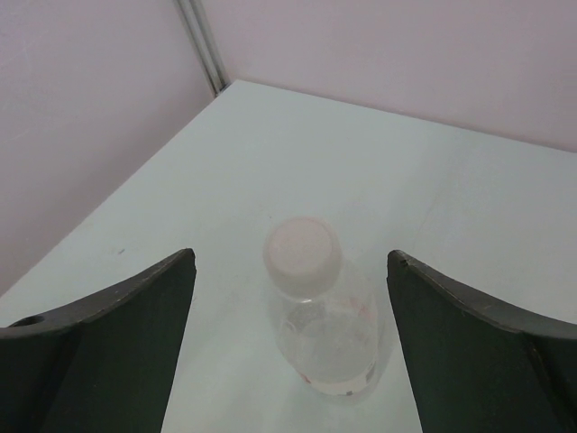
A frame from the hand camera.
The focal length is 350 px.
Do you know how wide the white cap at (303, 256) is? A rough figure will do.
3 centimetres or so.
